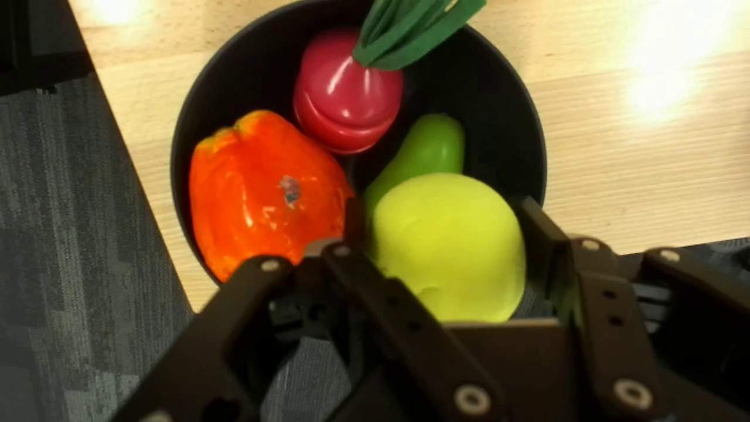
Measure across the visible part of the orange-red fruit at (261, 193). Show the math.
True span ≈ 7.0 cm
Edge pixels: (194, 233), (330, 154)
Span in pixels = √((330 - 194)² + (233 - 154)²) = 157 px
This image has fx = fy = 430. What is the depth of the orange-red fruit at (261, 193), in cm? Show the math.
Distance = focal length × true span / span in pixels = 430 × 7.0 / 157 = 19.2 cm
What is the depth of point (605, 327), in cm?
8.3
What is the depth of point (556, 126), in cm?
25.1
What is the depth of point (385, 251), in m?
0.144
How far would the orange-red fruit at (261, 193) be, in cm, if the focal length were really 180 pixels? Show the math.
Distance = focal length × true span / span in pixels = 180 × 7.0 / 157 = 8.0 cm
